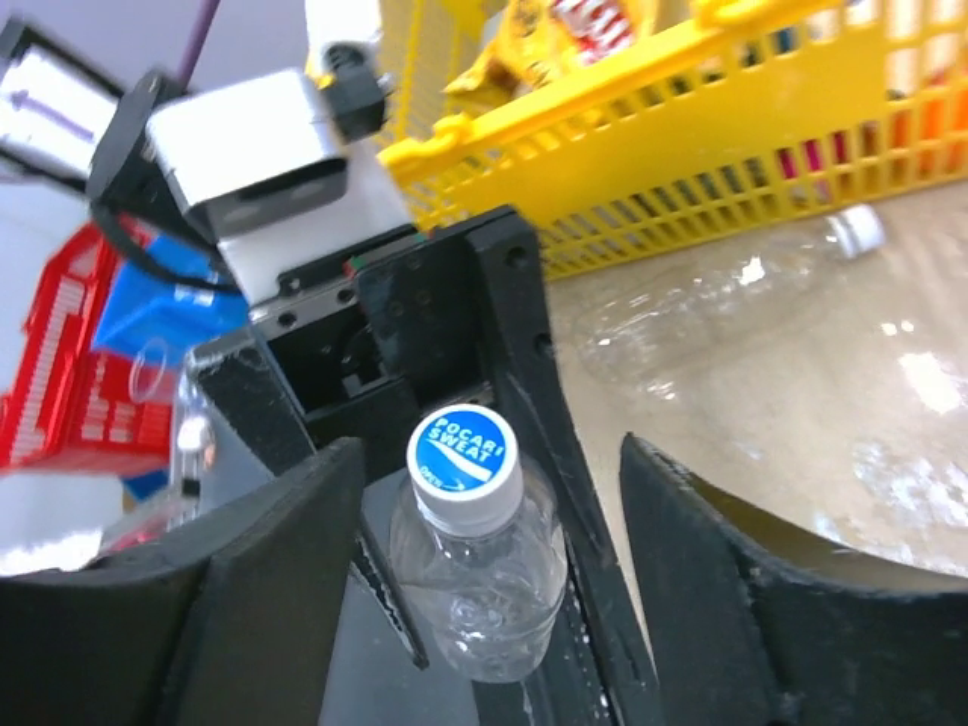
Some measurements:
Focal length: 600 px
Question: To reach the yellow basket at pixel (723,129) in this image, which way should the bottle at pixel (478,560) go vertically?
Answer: up

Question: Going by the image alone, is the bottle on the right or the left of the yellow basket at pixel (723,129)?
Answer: left

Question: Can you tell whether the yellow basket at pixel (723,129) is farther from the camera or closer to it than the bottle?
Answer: farther

